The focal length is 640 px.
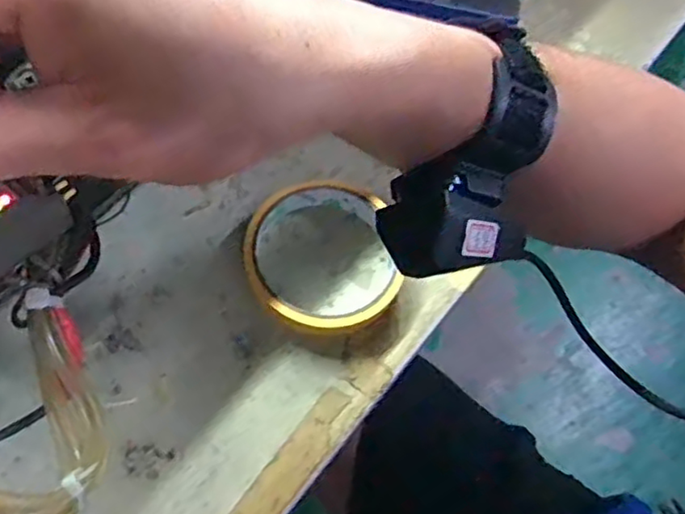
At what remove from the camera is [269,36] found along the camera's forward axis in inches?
6.93

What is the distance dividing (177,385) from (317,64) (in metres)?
0.21

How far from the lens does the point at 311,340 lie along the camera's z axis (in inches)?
13.87

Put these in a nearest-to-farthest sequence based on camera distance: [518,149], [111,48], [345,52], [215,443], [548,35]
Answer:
[111,48], [345,52], [518,149], [215,443], [548,35]

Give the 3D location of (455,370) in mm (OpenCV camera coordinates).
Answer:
(188, 189, 1075)

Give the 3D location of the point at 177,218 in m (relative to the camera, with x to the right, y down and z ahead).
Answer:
(-0.097, -0.023, 0.374)

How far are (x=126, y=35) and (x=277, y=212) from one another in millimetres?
222

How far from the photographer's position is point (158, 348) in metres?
0.34

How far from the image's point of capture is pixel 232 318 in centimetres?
34.9

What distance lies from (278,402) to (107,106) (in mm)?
211

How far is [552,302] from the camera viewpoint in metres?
1.06

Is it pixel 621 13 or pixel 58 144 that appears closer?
pixel 58 144

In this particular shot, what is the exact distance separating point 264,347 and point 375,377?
0.06 meters

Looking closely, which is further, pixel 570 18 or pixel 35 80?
pixel 570 18

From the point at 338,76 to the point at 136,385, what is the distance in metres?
0.21

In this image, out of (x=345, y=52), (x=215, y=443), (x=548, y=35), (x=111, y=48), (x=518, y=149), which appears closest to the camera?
(x=111, y=48)

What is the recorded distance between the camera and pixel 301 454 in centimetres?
32.9

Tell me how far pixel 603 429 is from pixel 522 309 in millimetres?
224

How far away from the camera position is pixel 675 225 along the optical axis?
318mm

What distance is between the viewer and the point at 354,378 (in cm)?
34.9

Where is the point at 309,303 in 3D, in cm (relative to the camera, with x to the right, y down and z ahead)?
(-1.9, 2.7, 36.6)

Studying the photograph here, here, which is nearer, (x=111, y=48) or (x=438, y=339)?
(x=111, y=48)

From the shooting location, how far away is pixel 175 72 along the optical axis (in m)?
0.16
